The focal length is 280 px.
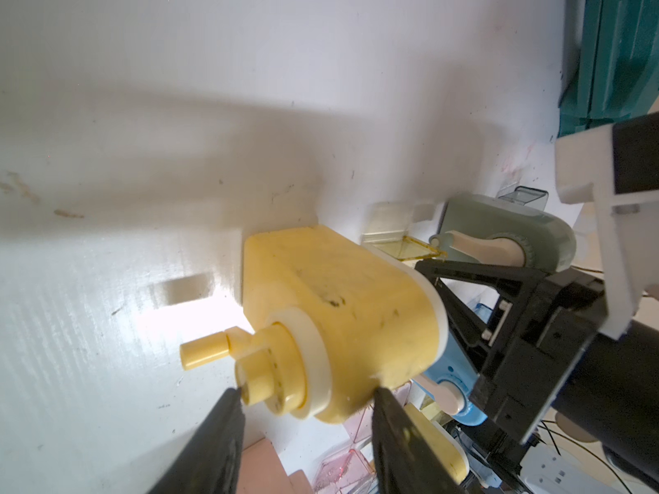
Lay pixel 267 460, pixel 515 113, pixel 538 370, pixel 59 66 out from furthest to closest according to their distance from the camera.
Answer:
pixel 515 113 → pixel 267 460 → pixel 538 370 → pixel 59 66

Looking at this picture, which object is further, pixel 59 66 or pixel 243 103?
pixel 243 103

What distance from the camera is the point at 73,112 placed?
80 mm

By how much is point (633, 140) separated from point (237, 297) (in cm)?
21.6

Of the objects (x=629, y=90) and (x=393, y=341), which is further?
(x=629, y=90)

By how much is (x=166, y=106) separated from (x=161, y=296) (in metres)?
0.076

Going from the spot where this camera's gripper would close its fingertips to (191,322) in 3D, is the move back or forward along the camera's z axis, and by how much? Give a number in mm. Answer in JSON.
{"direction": "forward", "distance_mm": 40}

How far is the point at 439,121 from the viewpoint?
19.8cm

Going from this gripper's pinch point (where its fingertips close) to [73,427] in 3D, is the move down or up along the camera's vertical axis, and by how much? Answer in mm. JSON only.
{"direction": "down", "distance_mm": 27}

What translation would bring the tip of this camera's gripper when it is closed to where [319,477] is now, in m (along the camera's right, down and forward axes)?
(-0.004, 0.183, 0.202)

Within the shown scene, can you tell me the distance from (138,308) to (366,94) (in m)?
0.149

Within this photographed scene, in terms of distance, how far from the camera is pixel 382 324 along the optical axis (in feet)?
0.329

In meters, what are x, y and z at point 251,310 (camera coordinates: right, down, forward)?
(-0.040, 0.030, 0.138)

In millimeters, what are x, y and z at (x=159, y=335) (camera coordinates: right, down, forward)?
(-83, 40, 127)

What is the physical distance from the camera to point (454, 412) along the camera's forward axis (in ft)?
0.877

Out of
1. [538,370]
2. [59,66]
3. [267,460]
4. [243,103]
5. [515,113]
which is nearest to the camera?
[59,66]

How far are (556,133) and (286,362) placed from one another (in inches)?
16.16

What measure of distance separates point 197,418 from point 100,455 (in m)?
0.048

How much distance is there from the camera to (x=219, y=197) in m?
0.120

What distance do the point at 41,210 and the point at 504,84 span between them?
0.298 meters

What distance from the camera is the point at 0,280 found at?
0.084m

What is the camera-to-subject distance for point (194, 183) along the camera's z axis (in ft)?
0.364

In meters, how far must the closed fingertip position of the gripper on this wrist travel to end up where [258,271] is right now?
0.056

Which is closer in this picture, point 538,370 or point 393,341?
point 393,341

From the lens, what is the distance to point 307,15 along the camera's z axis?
0.114 metres

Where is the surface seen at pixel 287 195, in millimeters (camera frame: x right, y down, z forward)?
(-22, -25, 141)

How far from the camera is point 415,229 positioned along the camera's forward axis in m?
0.232
